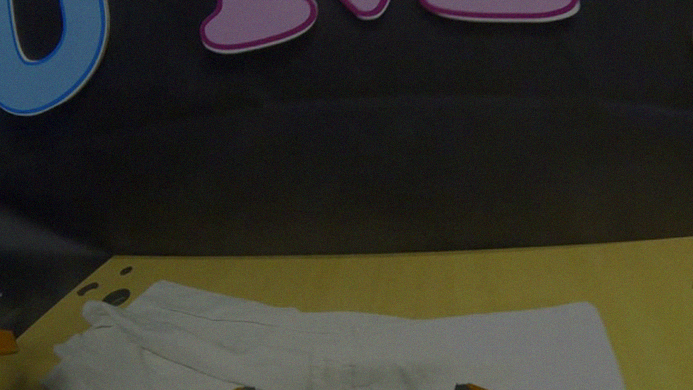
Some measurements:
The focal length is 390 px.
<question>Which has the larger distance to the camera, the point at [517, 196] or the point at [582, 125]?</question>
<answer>the point at [517, 196]</answer>
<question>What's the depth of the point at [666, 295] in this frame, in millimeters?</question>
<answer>roughly 343 millimetres</answer>
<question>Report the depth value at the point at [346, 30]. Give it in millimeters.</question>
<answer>roughly 353 millimetres</answer>
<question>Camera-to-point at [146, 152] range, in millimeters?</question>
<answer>roughly 474 millimetres</answer>
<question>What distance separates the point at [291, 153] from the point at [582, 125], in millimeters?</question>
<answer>roughly 347 millimetres</answer>
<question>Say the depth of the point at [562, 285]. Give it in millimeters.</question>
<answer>roughly 420 millimetres</answer>
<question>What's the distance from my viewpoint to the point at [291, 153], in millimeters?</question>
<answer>roughly 454 millimetres</answer>
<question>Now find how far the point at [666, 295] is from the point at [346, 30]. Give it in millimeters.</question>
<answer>roughly 519 millimetres</answer>
